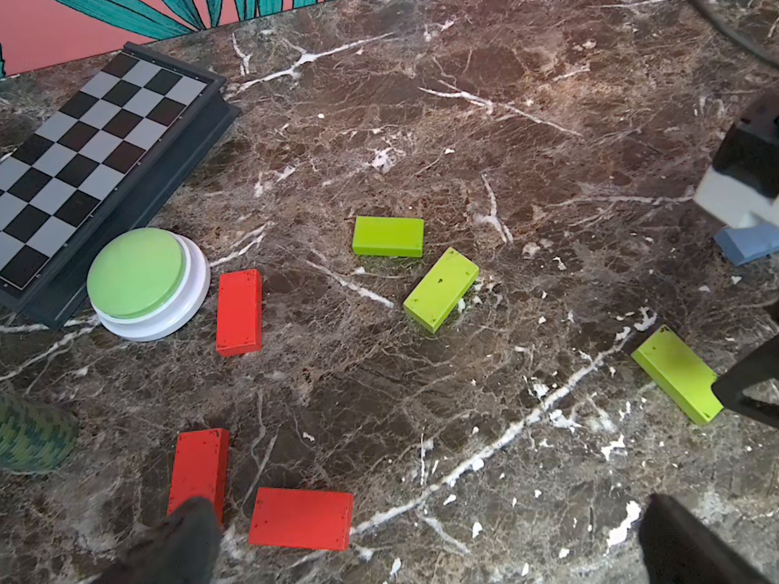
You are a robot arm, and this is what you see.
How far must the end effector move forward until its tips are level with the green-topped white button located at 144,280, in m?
0.230
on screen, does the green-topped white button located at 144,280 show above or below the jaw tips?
Above
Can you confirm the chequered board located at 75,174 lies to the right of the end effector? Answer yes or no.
No
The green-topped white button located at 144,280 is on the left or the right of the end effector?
left
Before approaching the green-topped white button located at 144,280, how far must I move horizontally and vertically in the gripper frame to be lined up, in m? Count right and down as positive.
-0.212, 0.067
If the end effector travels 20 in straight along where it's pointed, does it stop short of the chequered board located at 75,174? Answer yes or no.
No
